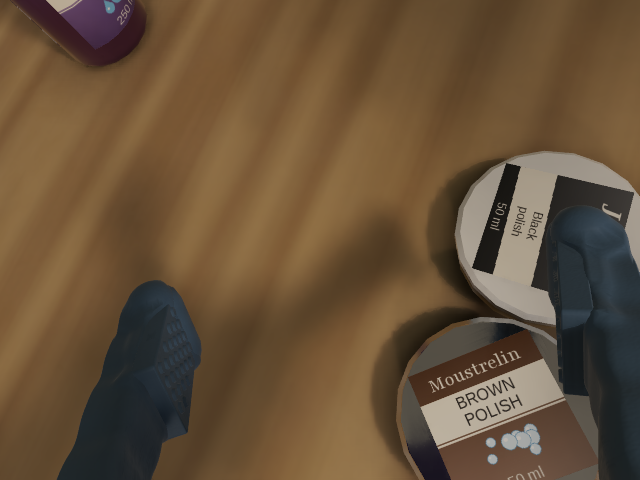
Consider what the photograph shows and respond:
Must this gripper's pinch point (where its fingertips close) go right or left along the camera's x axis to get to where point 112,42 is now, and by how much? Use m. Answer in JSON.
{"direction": "left", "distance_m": 0.136}

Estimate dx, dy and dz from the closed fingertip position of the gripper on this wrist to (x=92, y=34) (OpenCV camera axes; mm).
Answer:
(-143, -134, 139)

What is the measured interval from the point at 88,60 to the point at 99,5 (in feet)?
0.133

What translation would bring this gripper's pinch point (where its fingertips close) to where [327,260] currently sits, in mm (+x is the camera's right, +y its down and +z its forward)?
(-7, -4, 88)

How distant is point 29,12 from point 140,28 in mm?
60

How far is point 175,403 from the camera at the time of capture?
0.111 meters

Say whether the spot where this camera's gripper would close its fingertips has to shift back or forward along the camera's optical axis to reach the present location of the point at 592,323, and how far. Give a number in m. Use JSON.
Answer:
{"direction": "back", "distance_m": 0.049}

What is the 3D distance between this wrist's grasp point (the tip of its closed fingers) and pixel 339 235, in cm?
9.2

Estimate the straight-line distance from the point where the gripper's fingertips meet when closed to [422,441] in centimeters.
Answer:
7.4

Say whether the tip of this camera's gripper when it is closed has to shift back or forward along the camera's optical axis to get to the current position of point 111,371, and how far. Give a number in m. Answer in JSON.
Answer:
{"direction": "back", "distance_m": 0.023}

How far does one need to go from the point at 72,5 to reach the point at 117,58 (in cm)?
4.2

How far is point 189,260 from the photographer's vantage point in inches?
9.49

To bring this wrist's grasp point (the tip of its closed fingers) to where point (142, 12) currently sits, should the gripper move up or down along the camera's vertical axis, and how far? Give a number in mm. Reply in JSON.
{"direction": "up", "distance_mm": 157}

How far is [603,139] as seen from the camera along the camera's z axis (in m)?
0.210

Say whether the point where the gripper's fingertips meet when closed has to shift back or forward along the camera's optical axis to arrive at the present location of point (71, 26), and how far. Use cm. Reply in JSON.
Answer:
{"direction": "forward", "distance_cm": 13.1}

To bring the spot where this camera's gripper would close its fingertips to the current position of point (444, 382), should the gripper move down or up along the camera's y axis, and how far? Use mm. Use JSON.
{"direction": "down", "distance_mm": 39}

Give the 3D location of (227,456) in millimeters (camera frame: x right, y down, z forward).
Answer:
(-41, 95, 206)

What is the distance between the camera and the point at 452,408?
0.170 metres

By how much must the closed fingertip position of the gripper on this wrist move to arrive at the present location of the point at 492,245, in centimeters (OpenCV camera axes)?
(5.8, -1.1, 5.0)

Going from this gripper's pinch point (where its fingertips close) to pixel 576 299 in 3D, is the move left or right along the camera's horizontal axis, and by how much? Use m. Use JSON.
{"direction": "right", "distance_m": 0.039}
